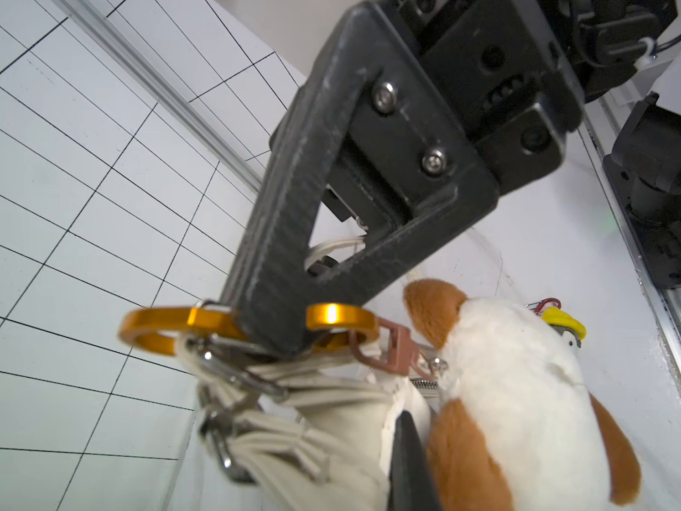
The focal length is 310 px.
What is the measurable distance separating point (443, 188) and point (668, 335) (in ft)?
1.271

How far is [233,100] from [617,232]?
698 mm

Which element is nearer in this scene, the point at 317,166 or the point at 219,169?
the point at 317,166

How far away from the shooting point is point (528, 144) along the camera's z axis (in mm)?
76

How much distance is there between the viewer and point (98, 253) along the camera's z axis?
526 millimetres

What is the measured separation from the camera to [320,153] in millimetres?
73

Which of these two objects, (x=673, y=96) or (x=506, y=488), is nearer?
(x=506, y=488)

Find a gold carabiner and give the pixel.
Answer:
(176,326)

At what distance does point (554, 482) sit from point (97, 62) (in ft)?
2.574

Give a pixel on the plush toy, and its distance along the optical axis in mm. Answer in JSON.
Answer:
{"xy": [518, 406], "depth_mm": 85}

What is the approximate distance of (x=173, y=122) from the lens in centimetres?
67.4

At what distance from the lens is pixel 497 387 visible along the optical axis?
8.9cm

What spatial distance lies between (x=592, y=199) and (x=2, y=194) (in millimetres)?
797

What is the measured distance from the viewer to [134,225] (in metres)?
0.578

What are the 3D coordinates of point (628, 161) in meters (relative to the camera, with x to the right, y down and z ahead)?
(0.302, -0.093, 0.297)

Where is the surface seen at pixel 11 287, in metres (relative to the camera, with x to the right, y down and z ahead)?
(-0.430, 0.039, 0.442)

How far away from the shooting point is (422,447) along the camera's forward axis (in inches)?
2.88

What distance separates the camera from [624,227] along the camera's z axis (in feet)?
1.180

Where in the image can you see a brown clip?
[384, 351]

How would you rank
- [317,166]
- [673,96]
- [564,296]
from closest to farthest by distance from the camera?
[317,166]
[673,96]
[564,296]
